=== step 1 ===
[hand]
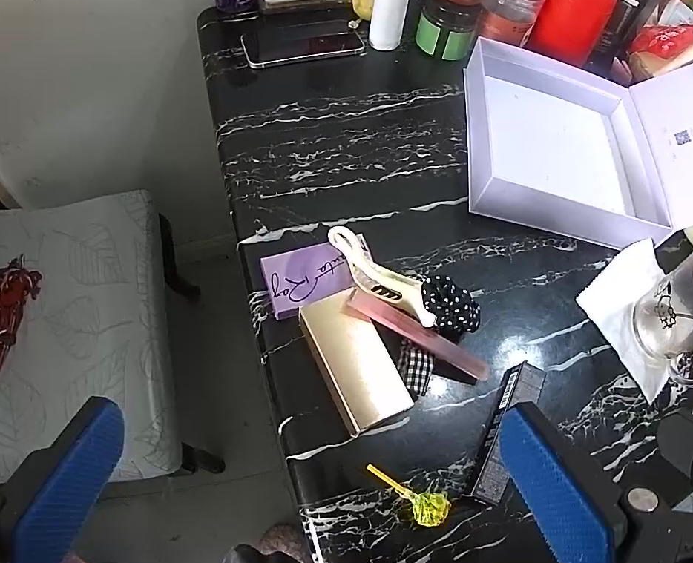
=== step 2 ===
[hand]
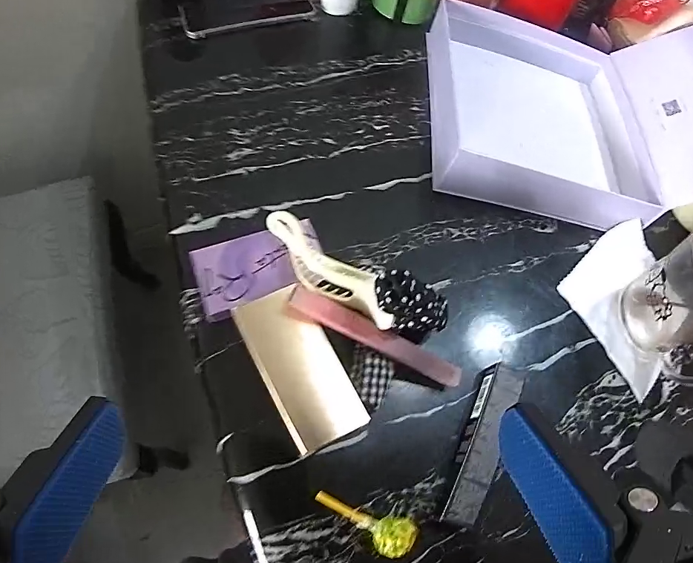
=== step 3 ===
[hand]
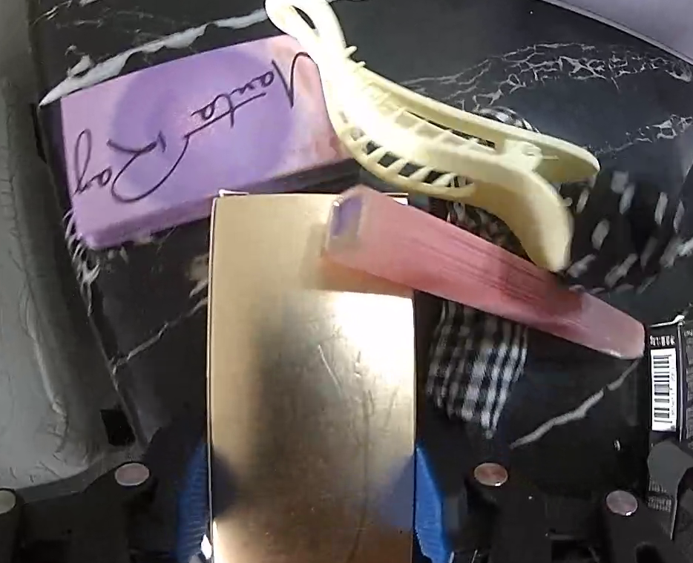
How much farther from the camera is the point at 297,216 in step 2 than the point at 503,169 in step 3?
25.1 cm
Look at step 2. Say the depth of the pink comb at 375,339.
28.1 cm
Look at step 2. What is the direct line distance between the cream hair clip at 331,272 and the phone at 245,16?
32.9 cm
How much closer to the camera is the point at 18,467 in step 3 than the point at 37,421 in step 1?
18.5 cm
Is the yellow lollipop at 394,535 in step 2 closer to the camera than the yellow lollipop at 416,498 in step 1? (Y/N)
Y
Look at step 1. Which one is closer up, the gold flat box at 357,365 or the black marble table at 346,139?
the gold flat box
